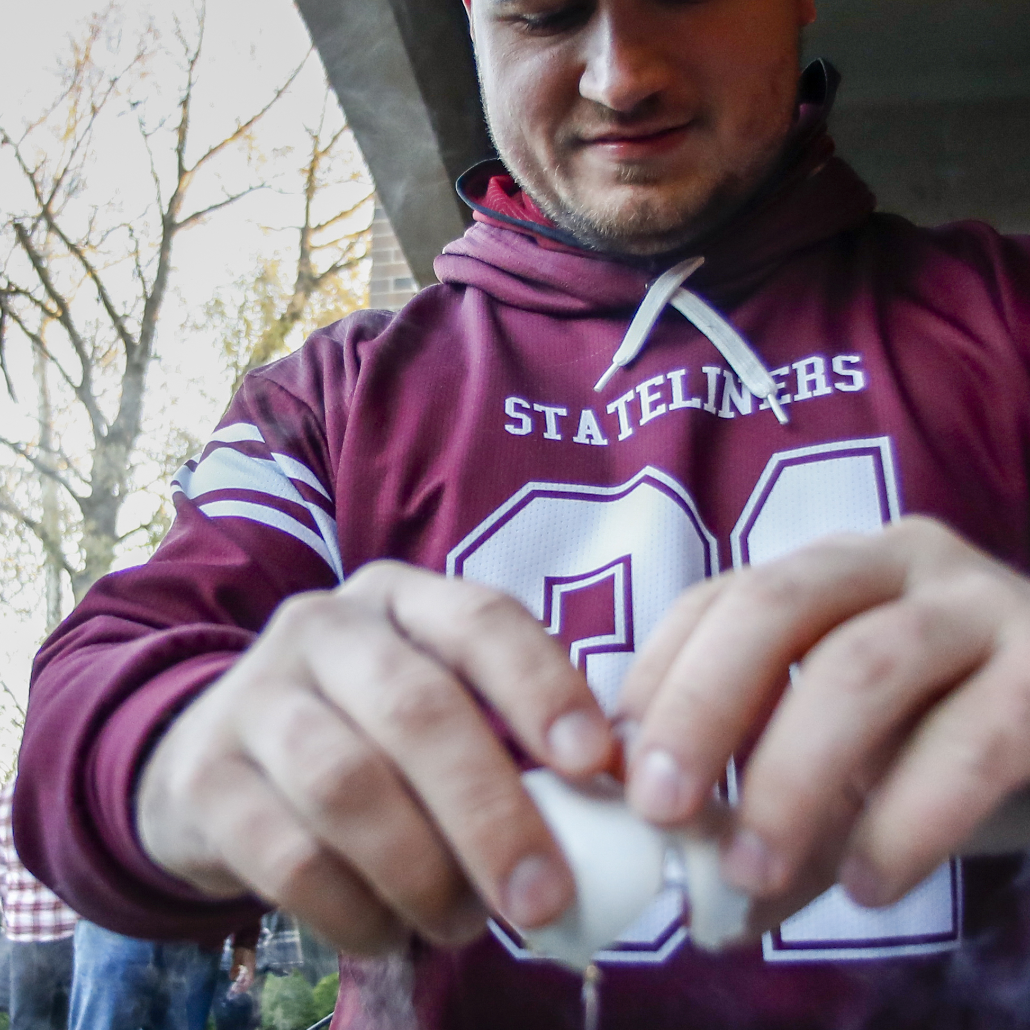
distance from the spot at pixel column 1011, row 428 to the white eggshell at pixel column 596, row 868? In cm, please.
44.7 cm
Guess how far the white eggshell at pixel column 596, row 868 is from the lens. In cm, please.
50.1 cm
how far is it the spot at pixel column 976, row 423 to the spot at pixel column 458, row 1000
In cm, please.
39.8 cm
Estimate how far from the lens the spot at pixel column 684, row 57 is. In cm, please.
86.1 cm
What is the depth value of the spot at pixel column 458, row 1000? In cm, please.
80.1 cm
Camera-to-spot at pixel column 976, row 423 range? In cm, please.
84.6 cm
